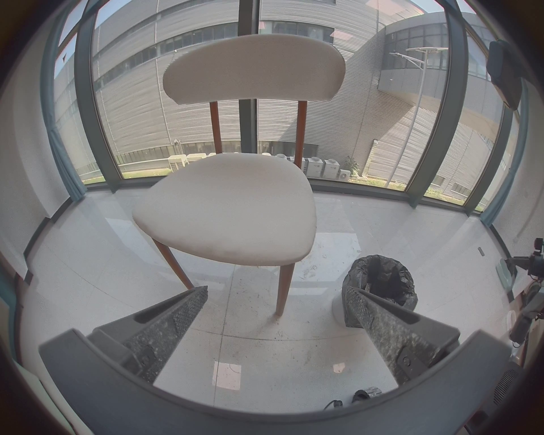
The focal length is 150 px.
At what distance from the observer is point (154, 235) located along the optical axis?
0.216 meters

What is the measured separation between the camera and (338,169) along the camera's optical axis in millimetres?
1035

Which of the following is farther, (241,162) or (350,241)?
(350,241)

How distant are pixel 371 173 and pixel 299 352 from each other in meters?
1.262

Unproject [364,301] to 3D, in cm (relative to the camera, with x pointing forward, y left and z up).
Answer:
(6.8, -5.2, -4.7)

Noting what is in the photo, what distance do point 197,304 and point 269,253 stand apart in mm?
130

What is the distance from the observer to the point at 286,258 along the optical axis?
0.205 meters

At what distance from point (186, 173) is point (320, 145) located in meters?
0.880

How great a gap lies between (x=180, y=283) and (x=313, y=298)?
22.15 inches

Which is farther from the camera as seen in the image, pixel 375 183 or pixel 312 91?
pixel 375 183

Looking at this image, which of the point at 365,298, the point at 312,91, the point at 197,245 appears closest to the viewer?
the point at 365,298

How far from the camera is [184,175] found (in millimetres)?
345

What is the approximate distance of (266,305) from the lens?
0.517 meters

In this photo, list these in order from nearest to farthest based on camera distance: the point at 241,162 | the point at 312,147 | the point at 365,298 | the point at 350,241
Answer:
the point at 365,298 → the point at 241,162 → the point at 350,241 → the point at 312,147

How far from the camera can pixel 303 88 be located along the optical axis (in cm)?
27.2

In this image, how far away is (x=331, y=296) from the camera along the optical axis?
0.543m

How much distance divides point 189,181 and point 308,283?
583mm

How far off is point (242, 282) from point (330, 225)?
0.590 metres

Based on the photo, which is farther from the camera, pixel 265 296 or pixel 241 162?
pixel 265 296

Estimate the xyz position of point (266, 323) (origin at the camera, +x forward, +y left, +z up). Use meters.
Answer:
(0.466, 0.017, -0.382)

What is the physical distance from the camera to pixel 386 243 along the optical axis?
75.9 centimetres

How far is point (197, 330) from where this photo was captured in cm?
41.9

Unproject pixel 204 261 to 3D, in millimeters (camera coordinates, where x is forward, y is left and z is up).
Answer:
(644, 313, -204)
